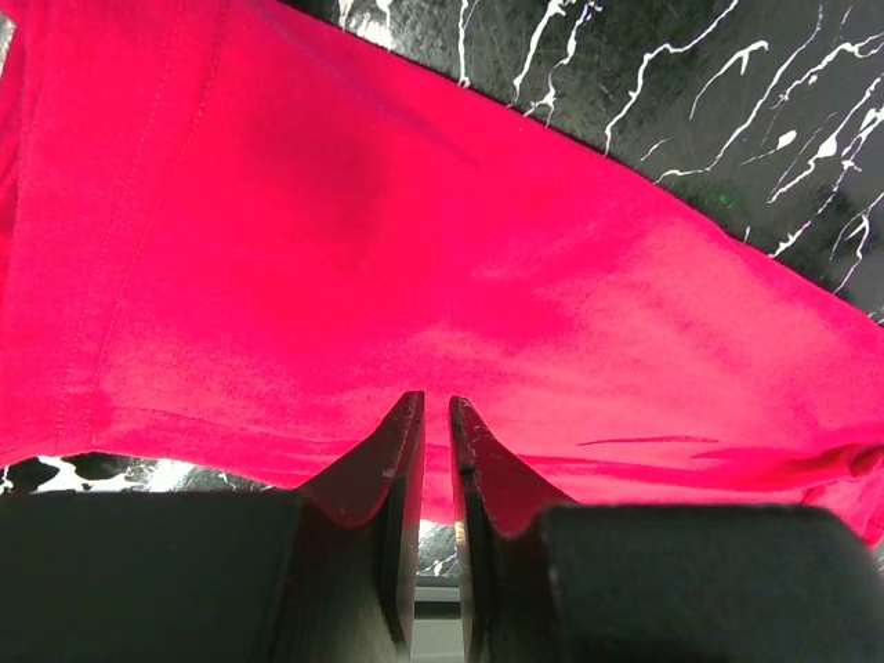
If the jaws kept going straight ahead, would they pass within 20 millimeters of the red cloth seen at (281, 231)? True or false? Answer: false
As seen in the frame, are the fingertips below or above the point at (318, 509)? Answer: above
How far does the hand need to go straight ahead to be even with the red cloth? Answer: 32 millimeters
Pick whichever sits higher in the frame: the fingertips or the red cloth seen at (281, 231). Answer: the red cloth seen at (281, 231)
